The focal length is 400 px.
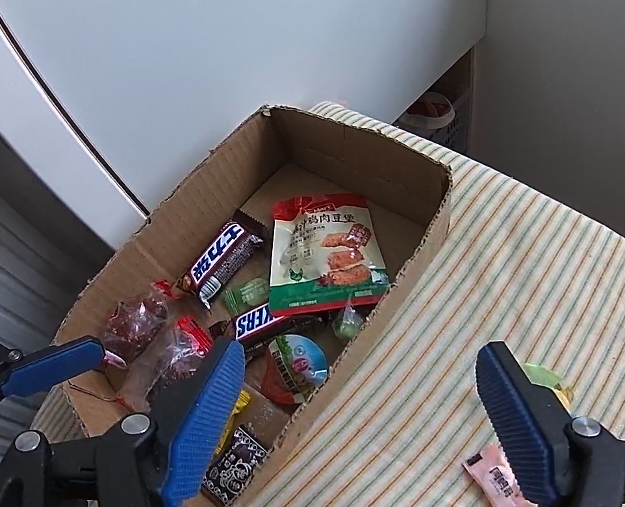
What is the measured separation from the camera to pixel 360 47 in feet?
1.322

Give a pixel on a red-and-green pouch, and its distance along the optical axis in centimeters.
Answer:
(324, 250), 26.5 centimeters

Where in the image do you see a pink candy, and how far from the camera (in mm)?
[496, 483], 181 mm

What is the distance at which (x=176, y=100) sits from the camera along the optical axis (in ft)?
0.934

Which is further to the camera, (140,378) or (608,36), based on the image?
(608,36)

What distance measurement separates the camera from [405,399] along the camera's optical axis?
0.226 m

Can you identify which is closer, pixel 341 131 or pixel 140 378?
pixel 140 378

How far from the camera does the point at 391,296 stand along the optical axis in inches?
8.06

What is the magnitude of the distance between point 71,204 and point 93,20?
12.8cm

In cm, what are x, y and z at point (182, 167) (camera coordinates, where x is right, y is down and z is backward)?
(-11.2, -7.2, -32.3)

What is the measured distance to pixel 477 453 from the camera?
19.7 centimetres

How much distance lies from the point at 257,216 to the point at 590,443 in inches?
11.24

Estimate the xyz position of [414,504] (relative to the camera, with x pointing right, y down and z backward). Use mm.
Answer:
(54, 146, -192)

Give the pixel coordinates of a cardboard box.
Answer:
[423, 239]

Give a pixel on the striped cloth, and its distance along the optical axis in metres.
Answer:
(581, 285), 0.226 metres

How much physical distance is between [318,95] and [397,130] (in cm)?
10.9

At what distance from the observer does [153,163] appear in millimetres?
299

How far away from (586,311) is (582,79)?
523mm

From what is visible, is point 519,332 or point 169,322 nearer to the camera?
point 519,332

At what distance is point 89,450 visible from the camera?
0.237 feet

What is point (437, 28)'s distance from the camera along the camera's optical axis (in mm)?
488
